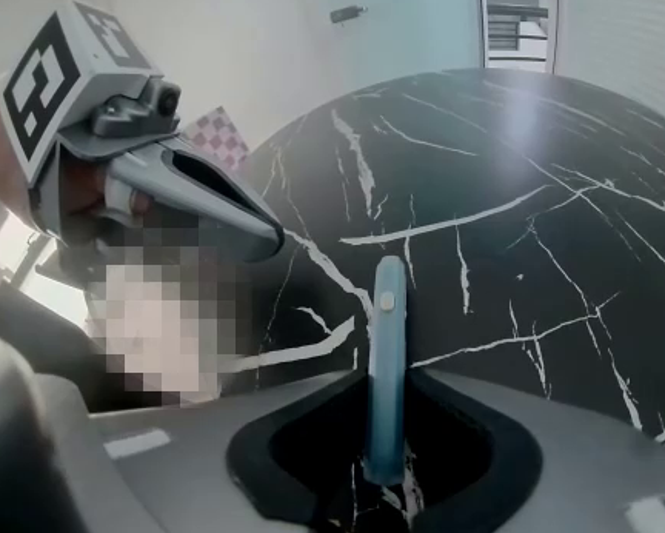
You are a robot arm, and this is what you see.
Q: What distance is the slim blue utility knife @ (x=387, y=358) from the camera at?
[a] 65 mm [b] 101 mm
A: b
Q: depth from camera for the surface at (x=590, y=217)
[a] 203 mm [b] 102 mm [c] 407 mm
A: b
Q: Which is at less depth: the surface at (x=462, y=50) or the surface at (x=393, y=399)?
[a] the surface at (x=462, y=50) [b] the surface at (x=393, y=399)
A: b
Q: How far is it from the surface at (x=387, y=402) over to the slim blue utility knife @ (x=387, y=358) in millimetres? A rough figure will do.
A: 20 mm
